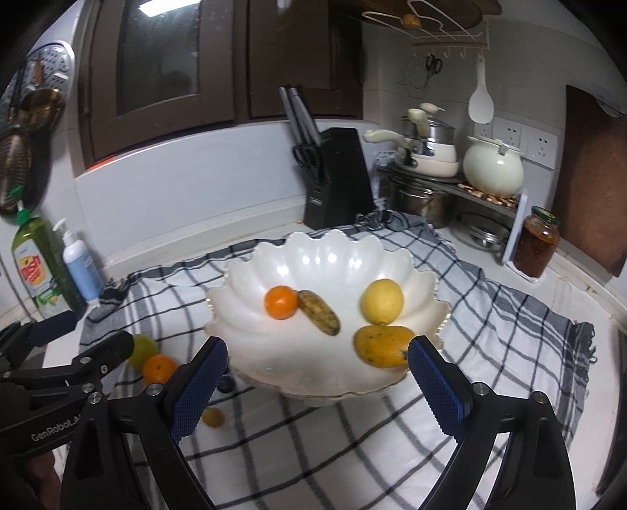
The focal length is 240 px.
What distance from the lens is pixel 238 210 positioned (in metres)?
0.52

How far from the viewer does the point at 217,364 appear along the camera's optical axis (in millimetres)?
96

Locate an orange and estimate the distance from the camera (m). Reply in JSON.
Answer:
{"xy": [280, 302], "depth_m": 0.303}

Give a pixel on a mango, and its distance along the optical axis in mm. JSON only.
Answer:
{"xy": [382, 346], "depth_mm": 235}

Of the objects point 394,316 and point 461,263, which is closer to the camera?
point 394,316

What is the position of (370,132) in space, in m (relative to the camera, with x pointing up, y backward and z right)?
(0.271, -0.414, 0.105)

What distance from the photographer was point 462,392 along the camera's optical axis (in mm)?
64

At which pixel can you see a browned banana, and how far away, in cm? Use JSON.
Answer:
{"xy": [318, 312], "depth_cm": 29.4}

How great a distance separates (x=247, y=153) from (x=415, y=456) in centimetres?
57.5

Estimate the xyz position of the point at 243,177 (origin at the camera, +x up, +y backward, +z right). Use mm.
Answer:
(203, -487, -160)

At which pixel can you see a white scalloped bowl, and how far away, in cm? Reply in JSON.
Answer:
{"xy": [333, 270], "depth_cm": 38.5}

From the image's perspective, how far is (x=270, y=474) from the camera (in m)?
0.16

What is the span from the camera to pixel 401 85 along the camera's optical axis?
1.762 ft

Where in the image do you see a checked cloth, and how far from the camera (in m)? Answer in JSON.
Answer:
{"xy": [509, 325], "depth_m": 0.284}

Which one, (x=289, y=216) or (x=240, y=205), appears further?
(x=289, y=216)

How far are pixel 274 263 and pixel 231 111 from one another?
13.47 inches

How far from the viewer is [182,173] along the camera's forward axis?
0.41 meters

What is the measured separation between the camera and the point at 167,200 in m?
0.41

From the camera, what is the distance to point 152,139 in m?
0.36

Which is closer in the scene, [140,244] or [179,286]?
[179,286]

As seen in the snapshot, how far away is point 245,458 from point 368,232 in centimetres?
49.1

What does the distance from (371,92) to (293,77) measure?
24.3 cm

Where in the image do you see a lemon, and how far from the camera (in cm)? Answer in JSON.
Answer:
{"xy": [381, 301], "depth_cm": 28.1}
